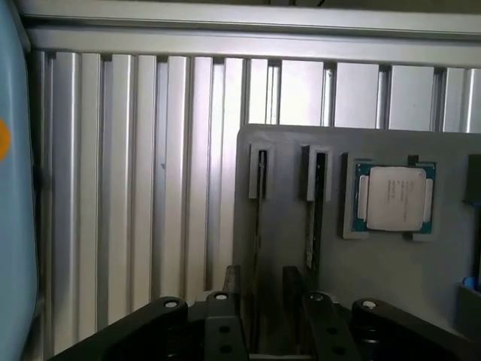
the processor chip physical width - 5 centimeters.
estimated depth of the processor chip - 19 centimeters.
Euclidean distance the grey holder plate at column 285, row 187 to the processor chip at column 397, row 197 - 7 centimeters.
